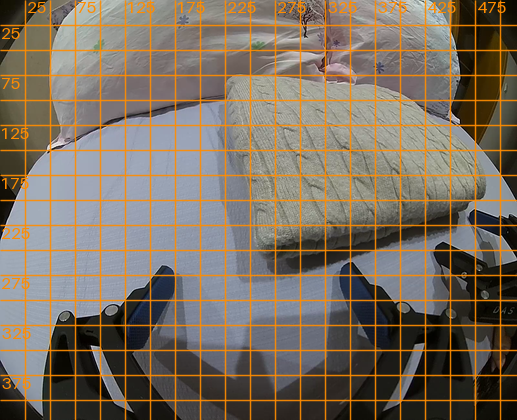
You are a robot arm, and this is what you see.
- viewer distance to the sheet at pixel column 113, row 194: 13.9 centimetres.
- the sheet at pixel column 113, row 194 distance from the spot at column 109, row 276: 7.4 centimetres.
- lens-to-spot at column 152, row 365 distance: 7.3 centimetres.
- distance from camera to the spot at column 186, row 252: 11.1 centimetres.
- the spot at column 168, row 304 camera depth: 9.5 centimetres.
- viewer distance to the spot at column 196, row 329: 8.8 centimetres.
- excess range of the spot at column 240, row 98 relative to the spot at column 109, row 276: 3.1 centimetres.
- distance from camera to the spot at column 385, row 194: 9.4 centimetres.
